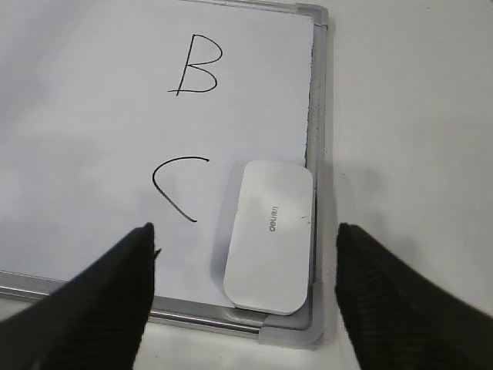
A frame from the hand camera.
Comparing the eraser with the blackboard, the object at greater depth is the blackboard.
